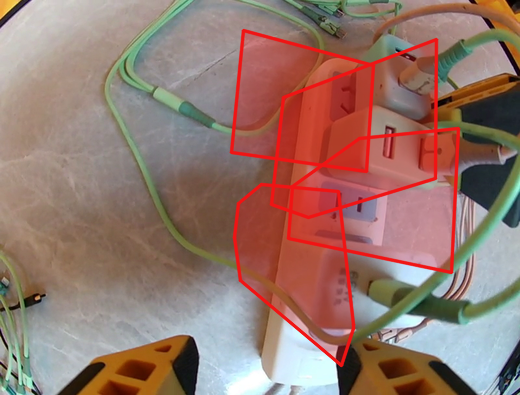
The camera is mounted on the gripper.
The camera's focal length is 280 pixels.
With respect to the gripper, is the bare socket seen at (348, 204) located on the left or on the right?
Right

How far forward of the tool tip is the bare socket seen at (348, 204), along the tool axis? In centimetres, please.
6.5 centimetres

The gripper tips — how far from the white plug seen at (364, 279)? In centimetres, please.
4.1 centimetres

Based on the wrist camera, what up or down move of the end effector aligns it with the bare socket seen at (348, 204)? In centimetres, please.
Up by 2.3 centimetres

